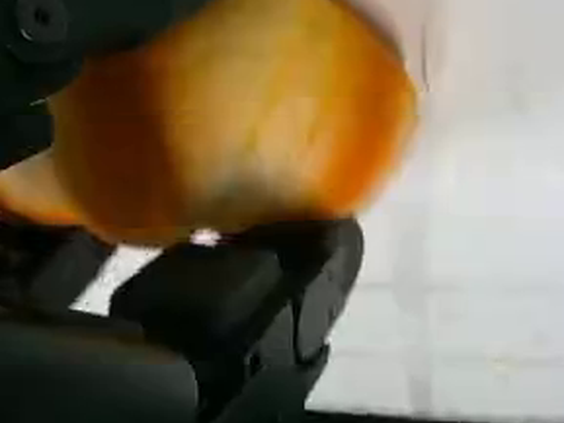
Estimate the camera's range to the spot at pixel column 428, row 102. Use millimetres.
It's 188 millimetres away.
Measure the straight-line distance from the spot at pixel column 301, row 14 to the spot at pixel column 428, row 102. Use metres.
That's roughly 0.060 metres.
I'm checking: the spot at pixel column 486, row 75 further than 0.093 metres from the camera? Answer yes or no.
yes
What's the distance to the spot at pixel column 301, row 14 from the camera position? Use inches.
Close to 5.4 inches.
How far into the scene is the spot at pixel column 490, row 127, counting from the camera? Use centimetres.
19.5 centimetres, roughly.
